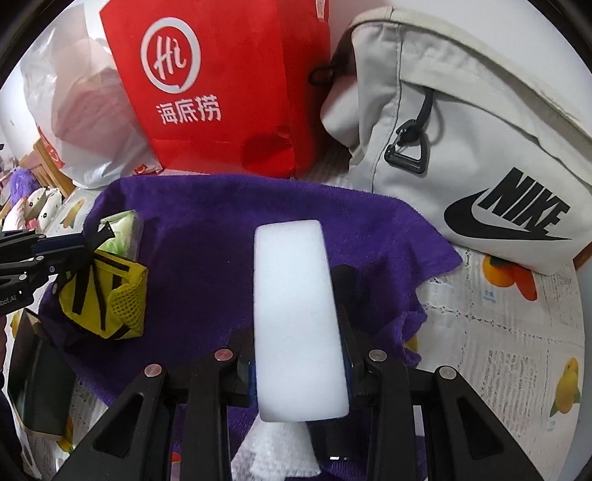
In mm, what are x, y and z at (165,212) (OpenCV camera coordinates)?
(-139, -31, 224)

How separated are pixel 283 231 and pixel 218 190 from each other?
0.418 feet

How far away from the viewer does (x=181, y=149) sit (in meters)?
0.245

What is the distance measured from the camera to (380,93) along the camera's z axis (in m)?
0.144

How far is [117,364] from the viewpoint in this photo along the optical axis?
0.135m

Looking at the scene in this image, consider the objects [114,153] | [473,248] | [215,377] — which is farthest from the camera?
[114,153]

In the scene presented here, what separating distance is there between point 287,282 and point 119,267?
15.6 centimetres

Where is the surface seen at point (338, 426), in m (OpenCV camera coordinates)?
(0.023, 0.100, 0.097)

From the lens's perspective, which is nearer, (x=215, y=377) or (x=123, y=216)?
(x=215, y=377)

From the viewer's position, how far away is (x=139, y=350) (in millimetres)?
144

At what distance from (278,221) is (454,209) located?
0.146 metres

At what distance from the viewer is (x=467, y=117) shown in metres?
0.109

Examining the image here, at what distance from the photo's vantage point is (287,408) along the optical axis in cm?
6.3

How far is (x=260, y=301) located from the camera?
0.289ft

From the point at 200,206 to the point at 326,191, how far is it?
0.404ft

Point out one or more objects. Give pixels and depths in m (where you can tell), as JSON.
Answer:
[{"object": "towel", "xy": [218, 228], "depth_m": 0.209}, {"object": "grey Nike bag", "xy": [467, 143], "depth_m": 0.118}, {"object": "pouch", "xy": [107, 296], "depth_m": 0.148}, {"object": "white foam block", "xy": [295, 280], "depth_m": 0.091}, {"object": "fruit-print tablecloth", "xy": [505, 334]}, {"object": "white cloth", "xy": [272, 449], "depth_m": 0.081}]

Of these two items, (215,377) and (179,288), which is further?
(179,288)

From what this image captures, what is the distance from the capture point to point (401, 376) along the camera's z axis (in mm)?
61
